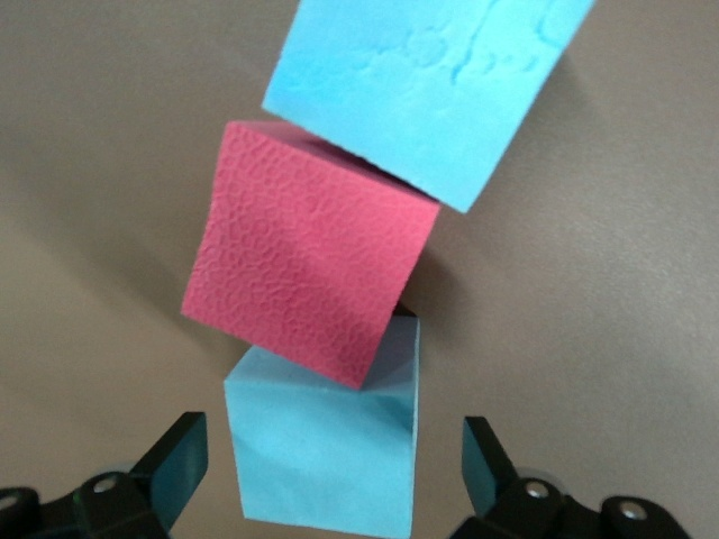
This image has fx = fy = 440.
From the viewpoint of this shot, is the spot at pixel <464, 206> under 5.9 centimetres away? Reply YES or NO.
NO

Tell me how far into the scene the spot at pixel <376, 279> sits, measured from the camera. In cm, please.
Roughly 11.6 centimetres.

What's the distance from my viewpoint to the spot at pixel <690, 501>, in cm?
Estimated at 19.1 centimetres.

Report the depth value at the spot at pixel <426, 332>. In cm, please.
Somewhere near 18.4 centimetres.

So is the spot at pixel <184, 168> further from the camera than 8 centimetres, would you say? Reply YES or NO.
YES

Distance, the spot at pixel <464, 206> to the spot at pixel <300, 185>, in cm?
My estimate is 4.2 centimetres.

